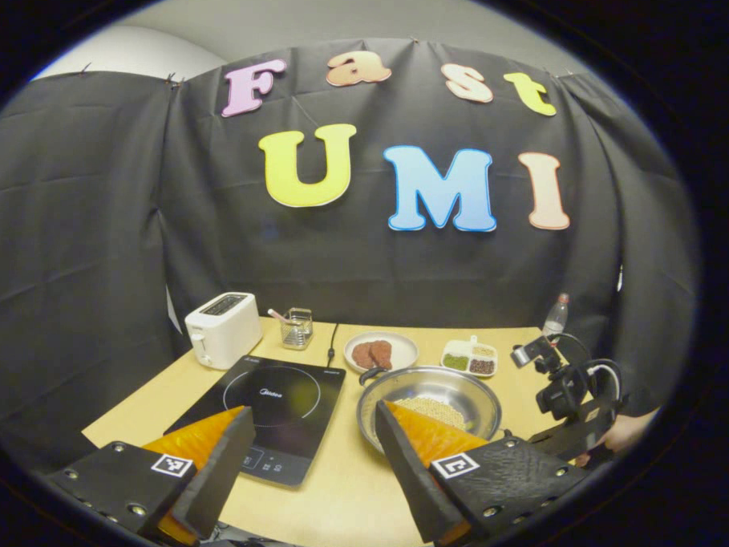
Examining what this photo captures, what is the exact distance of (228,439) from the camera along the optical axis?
0.088 metres

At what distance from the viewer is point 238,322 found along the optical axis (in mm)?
619

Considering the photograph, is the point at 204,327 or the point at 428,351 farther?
the point at 428,351

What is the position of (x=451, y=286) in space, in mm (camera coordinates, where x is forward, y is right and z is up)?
(848, 301, -49)

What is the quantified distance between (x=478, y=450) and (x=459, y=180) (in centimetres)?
82.2

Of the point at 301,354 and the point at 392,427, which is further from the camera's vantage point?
the point at 301,354

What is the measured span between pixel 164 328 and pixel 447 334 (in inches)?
44.09

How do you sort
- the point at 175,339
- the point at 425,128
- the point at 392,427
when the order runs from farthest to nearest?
the point at 175,339 > the point at 425,128 > the point at 392,427

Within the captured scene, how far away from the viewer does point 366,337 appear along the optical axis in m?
0.777

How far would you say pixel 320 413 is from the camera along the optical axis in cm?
42.2

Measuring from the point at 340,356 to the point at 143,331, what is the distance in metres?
0.801

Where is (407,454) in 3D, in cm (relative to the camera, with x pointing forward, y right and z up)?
(8.8, 2.5, -9.1)

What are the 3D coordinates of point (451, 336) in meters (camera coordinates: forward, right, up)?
(0.837, 0.309, -0.242)

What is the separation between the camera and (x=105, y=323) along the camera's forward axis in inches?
21.95

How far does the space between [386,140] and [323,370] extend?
2.556 ft

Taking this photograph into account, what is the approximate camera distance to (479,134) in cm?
67.8

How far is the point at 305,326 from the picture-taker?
0.761m

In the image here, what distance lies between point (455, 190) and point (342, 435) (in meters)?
0.807

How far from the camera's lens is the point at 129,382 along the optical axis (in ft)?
2.022

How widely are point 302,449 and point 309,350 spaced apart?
16.09 inches

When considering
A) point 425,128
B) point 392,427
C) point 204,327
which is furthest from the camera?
point 425,128

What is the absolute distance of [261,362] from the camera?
573 millimetres

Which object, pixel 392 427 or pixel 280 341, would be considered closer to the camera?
pixel 392 427
